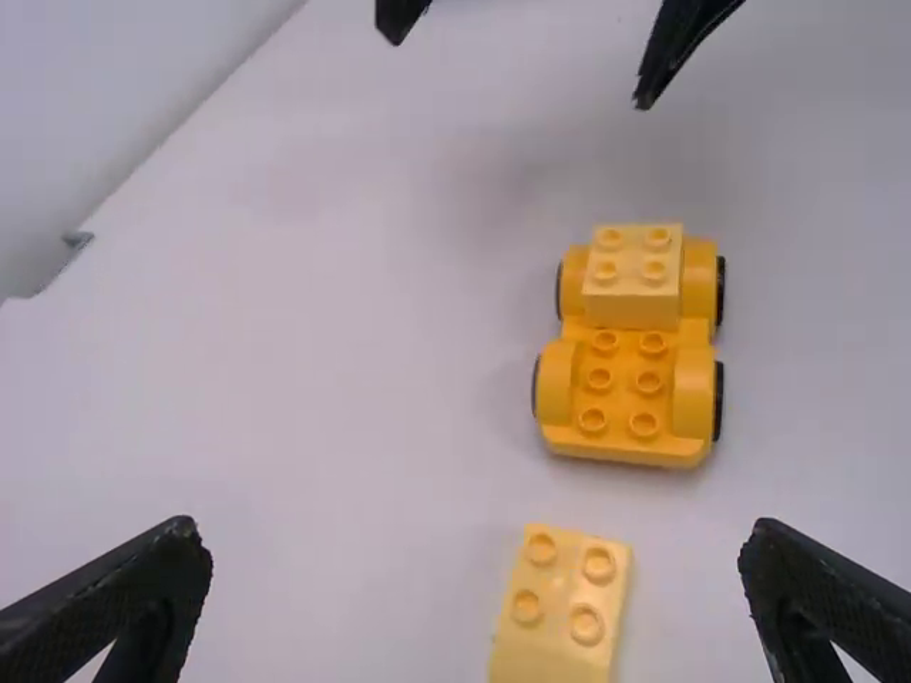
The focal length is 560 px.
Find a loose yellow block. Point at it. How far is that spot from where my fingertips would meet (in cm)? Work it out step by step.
Where the fingertips would meet: pixel (470, 548), depth ≈ 9.5 cm
Loose yellow block: pixel (558, 605), depth ≈ 15.2 cm
Ahead = object depth − fingertip depth = 15.2 − 9.5 = 5.7 cm
Right of the fingertips ≈ 2.4 cm
Down from the fingertips ≈ 3.7 cm
Total distance = √(ahead² + right² + down²) = √(5.7² + 2.4² + 3.7²) = 7.2 cm
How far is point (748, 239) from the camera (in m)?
0.237
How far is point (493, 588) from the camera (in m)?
0.180
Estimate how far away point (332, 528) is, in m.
0.209
